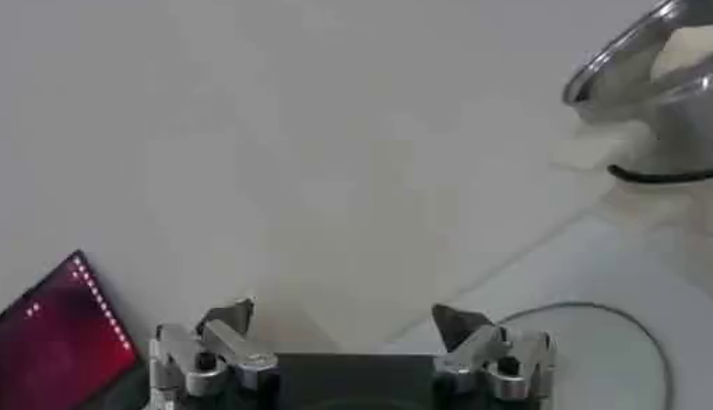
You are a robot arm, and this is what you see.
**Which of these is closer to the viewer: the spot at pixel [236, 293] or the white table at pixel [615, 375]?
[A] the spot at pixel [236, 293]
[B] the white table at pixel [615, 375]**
[B]

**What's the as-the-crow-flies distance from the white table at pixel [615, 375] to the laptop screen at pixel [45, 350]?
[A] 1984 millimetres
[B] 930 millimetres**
[B]

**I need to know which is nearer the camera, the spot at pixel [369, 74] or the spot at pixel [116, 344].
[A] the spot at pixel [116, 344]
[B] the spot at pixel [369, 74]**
[B]

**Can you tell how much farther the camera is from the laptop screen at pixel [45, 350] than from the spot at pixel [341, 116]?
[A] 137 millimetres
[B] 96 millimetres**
[A]

